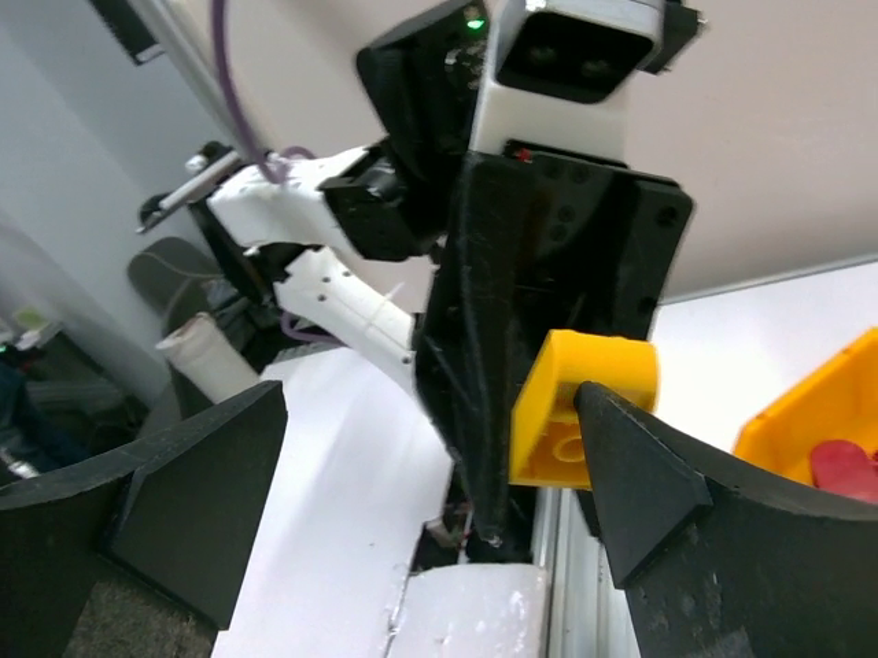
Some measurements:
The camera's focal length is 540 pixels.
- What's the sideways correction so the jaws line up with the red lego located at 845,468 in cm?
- right by 29.9 cm
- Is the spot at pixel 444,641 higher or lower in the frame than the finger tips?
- lower
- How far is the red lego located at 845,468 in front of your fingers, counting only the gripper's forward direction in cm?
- about 9.4 cm
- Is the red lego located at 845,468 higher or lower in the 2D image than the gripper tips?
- lower
